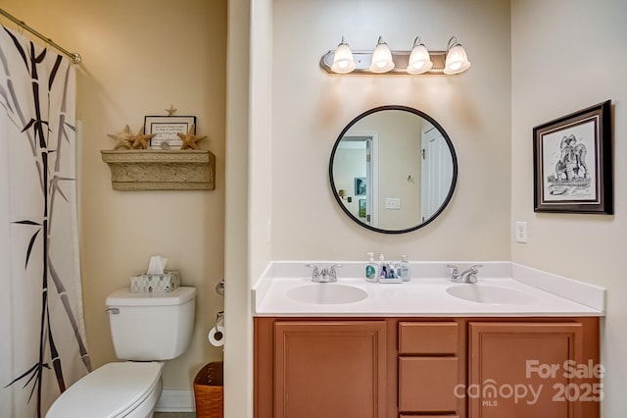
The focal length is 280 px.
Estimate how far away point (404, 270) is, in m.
1.710
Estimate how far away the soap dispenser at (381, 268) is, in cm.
170.4
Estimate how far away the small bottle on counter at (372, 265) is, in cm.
171.6
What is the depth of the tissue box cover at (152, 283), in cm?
160.6
